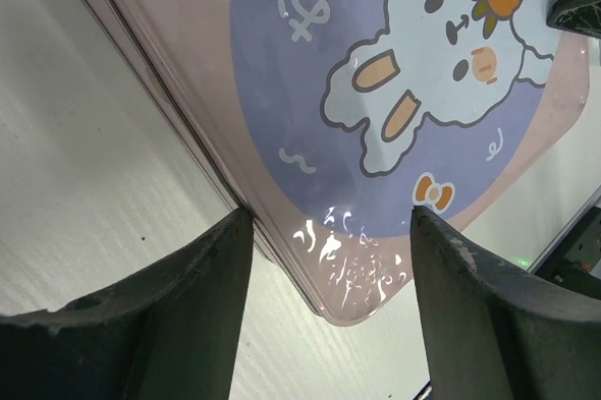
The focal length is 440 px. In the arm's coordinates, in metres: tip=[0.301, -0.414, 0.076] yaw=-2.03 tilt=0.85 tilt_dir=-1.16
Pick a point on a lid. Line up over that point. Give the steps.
Lid: pixel (372, 76)
Where the gripper would land: (315, 204)
Offset right in the image ≈ 0.023 m
Offset up in the image ≈ 0.043 m
Image right, in the arm's axes = (cos(yaw), sin(yaw)) = (cos(-2.03), sin(-2.03)) = (-0.443, -0.896)
Image up, in the arm's axes = (-sin(yaw), cos(yaw)) = (0.896, -0.443)
Move = offset right × image right + offset up × image up = 0.023 × (-0.443, -0.896) + 0.043 × (0.896, -0.443) = (0.028, -0.040) m
Target = tip + move = (0.301, -0.414) + (0.028, -0.040) = (0.329, -0.454) m
Distance to move = √(0.028² + (-0.040)²) = 0.049 m
Lined up before the move (within 0.02 m)? 0.049 ≥ 0.02, so no
